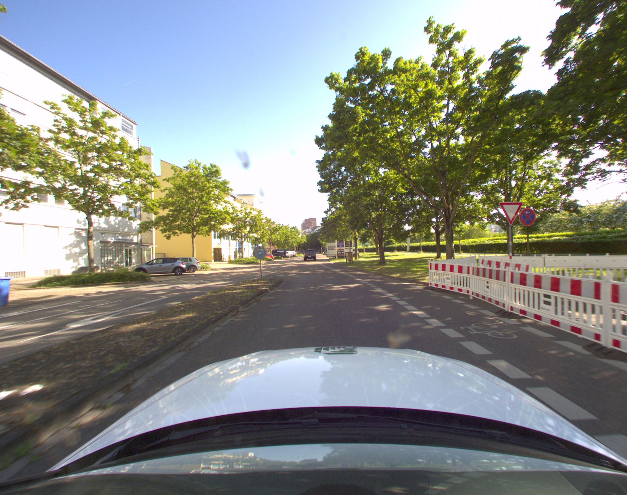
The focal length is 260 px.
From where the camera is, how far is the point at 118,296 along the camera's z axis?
11800 millimetres

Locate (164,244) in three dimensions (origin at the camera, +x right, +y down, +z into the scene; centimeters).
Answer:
(-2593, -54, 4790)

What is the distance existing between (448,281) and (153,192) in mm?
17610

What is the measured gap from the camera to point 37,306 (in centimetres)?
1018

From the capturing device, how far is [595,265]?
7119 mm

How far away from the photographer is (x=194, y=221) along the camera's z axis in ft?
92.4

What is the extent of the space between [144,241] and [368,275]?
28.4 metres

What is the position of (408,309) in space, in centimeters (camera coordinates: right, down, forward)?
(244, 156, 650)

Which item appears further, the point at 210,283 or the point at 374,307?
the point at 210,283

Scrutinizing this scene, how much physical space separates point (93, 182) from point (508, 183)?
27662 mm

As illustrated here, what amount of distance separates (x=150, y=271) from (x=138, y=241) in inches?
435

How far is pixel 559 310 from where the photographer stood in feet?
19.8

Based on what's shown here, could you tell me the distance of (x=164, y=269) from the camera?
21757 mm

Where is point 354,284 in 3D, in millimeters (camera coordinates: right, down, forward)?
(1886, 1647, 11735)

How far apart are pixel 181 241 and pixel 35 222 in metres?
27.7

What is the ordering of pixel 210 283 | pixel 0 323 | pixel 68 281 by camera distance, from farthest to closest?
pixel 68 281 → pixel 210 283 → pixel 0 323

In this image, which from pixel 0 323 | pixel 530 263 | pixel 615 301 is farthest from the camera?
pixel 530 263

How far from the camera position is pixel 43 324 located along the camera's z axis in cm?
701

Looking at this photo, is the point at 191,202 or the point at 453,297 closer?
the point at 453,297

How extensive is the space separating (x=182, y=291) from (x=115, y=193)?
815cm

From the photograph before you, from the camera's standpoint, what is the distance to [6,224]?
61.4ft

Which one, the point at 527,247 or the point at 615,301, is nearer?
the point at 615,301

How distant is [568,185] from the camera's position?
13474mm
